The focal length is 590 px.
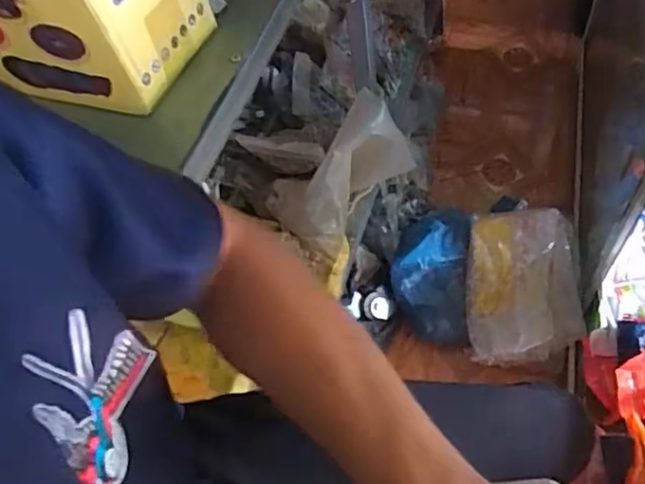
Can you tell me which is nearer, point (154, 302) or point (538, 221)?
point (154, 302)

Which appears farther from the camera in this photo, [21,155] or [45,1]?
[45,1]

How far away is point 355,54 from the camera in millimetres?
930

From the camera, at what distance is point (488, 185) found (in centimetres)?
133.2

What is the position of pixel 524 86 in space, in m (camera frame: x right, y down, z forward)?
(0.587, -0.451, 1.606)

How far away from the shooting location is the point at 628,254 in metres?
0.930

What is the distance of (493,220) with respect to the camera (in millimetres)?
1101

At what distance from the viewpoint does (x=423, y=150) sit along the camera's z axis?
138.8 centimetres

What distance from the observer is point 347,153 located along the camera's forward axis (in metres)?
0.930

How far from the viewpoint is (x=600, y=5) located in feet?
4.822

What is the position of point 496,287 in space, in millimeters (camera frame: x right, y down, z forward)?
(334, 85, 1072)

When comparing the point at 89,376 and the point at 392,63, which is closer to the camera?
the point at 89,376

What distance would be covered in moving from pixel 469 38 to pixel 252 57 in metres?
1.236

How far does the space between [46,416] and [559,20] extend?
1.879 meters

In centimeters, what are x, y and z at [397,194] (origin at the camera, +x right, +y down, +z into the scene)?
(17.0, -10.5, 125.5)

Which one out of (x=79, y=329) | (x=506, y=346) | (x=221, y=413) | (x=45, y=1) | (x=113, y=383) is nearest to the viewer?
(x=79, y=329)

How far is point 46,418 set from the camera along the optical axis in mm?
282

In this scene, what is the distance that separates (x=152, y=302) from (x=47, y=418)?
3.23 inches

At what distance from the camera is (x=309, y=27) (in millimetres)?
1163

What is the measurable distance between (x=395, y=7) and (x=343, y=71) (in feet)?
0.840

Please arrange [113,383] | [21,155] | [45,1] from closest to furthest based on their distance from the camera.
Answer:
[21,155]
[113,383]
[45,1]

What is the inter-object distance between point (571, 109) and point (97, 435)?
1.569m

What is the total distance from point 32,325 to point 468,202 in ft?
3.881
